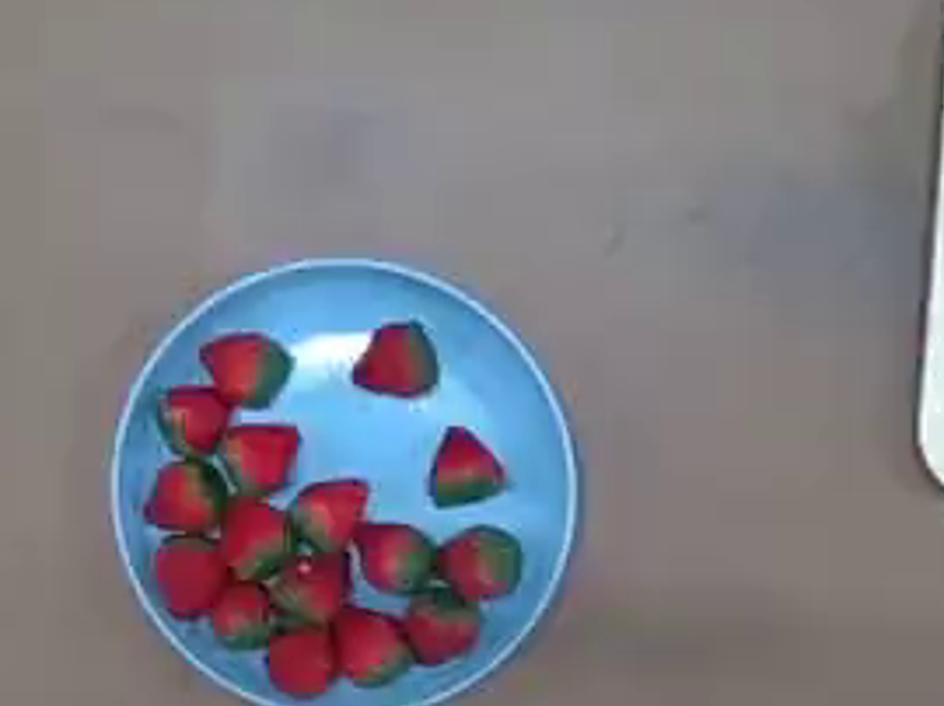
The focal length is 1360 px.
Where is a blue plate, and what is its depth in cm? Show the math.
Location: (505, 368)
Edges: (113, 491), (578, 491)
Size in pixels = 578 − 113 = 465 px
Real size ≈ 20.0 cm
Distance from the camera = focal length × real size / size in pixels = 1360 × 20.0 / 465 = 58.5 cm
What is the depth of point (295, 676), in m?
0.584
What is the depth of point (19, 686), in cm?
62.4
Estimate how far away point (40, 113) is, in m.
0.583
